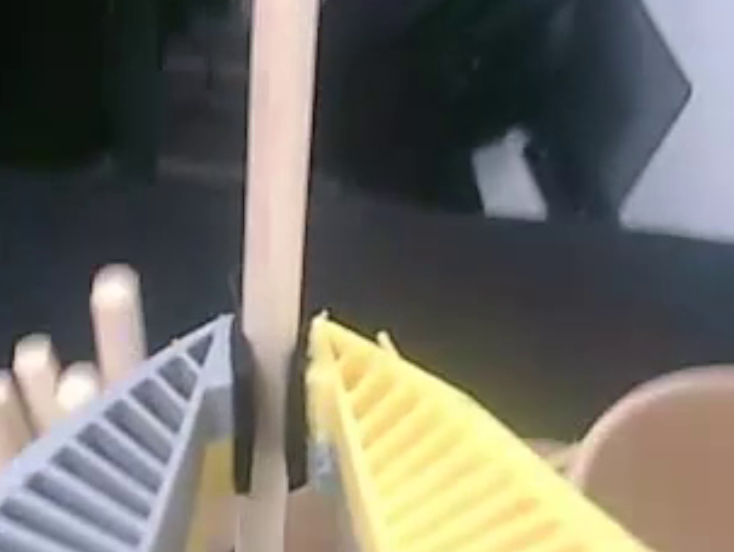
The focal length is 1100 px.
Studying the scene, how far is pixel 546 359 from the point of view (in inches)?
16.19

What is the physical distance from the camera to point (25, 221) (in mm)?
398

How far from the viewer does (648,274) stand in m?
0.459

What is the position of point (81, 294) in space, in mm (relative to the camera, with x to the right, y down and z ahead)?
(-98, 6, 382)

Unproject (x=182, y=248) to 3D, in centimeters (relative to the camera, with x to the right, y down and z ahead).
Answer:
(-6.8, -1.0, 40.7)

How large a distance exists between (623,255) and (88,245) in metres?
0.218

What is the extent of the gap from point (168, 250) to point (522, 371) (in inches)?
5.37

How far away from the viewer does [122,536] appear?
0.315 feet

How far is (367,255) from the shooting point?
42.5 cm

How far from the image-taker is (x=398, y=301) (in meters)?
0.413

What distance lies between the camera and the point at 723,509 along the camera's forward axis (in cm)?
23.3

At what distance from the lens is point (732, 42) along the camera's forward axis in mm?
887

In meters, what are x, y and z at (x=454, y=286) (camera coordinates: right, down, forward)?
(0.034, 0.004, 0.426)

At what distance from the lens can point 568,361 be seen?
0.414 metres
